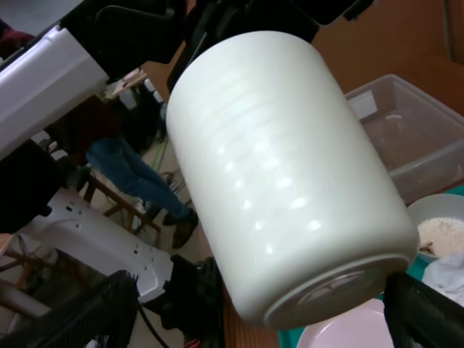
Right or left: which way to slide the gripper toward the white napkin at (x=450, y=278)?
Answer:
right
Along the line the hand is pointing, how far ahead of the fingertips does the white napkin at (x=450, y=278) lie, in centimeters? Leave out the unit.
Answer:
24.7
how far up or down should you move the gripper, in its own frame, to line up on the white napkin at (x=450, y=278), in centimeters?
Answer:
down 22.9
